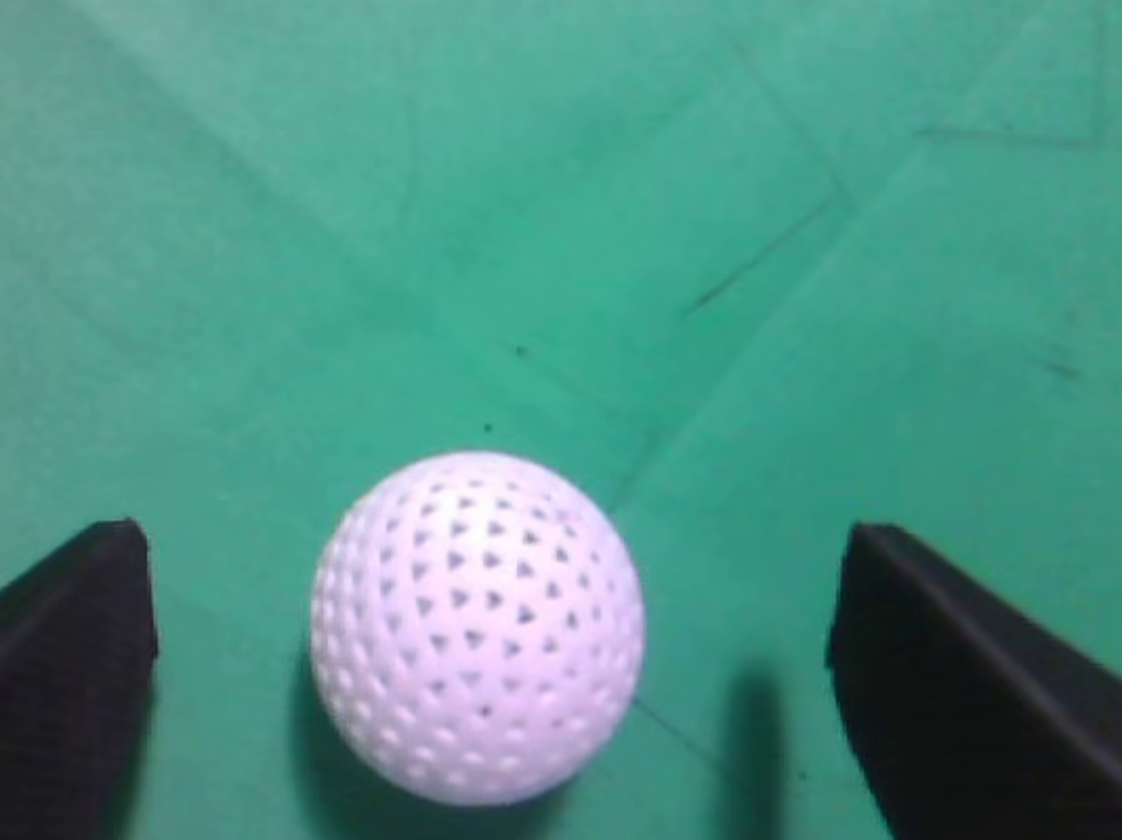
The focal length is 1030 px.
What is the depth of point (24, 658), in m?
0.09
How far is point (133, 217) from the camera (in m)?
0.14
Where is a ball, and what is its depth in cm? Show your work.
Position in the image: (480, 618)
Edges: (478, 452), (478, 805)
Apparent size = 805 − 452 = 353 px
Actual size ≈ 3.7 cm
Distance from the camera = focal length × actual size ÷ apparent size = 1030 × 3.7 ÷ 353 = 10.8 cm
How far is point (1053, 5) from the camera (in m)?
0.17
